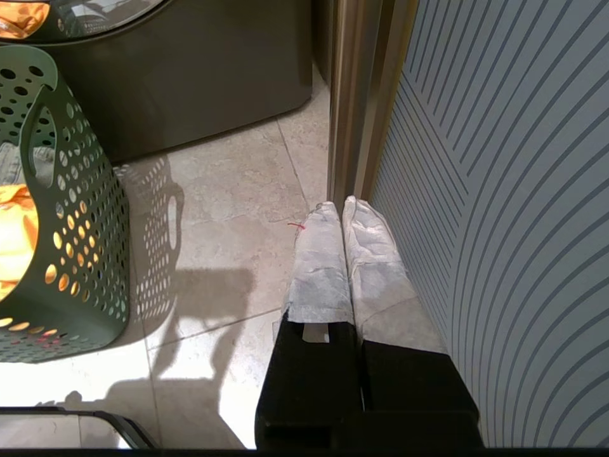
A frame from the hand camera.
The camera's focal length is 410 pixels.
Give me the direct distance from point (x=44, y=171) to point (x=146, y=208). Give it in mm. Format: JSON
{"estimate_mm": 181}
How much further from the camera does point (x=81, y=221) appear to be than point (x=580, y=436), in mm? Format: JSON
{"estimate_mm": 300}
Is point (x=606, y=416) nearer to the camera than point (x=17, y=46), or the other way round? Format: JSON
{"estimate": "point (x=606, y=416)"}
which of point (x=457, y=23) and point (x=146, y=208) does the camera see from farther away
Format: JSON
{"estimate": "point (x=146, y=208)"}
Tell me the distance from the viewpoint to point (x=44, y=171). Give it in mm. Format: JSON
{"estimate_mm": 645}
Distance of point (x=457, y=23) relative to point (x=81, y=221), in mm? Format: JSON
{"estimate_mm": 496}
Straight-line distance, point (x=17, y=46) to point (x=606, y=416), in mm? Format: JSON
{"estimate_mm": 718}
